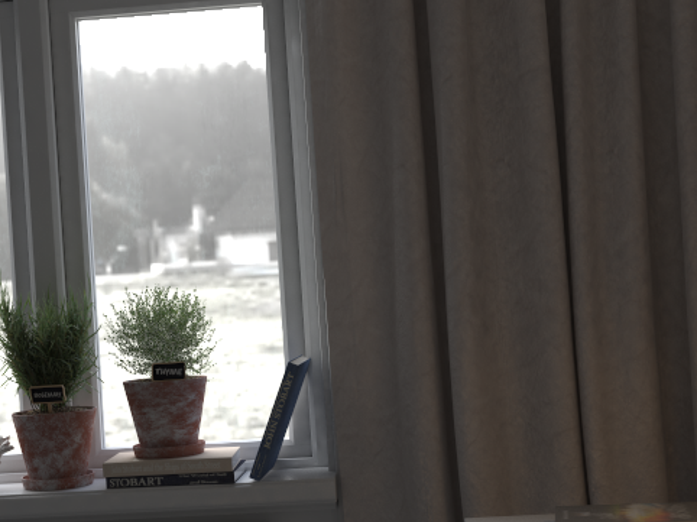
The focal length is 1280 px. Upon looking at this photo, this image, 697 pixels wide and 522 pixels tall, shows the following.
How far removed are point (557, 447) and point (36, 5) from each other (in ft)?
4.17

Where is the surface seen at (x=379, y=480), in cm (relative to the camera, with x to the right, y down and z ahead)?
(5, 39, 224)

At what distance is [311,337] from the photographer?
2403 mm

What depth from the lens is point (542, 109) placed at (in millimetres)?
2178

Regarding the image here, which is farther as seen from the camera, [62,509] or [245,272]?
[245,272]

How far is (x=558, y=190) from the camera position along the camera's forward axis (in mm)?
2183

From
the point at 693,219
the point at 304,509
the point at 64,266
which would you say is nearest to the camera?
the point at 693,219

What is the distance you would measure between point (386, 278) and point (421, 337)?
0.42 feet

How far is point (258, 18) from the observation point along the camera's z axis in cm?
247

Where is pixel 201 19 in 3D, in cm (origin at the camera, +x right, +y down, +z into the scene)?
(-28, -47, 248)

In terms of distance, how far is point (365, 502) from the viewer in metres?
2.25

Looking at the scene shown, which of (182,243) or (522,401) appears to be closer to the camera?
(522,401)

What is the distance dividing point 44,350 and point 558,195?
3.13ft

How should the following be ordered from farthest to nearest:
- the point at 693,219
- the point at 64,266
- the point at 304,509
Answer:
1. the point at 64,266
2. the point at 304,509
3. the point at 693,219

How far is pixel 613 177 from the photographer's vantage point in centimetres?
220

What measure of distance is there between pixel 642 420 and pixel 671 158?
0.46 meters

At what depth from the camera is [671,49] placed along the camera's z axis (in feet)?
7.37

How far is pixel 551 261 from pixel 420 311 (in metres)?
0.24

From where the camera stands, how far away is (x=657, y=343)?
2211 mm

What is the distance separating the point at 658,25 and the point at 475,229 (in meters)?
0.49

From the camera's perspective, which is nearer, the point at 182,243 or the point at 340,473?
the point at 340,473

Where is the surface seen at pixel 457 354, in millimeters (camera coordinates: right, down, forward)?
(182, 157, 2145)

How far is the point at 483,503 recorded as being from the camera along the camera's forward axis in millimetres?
2129
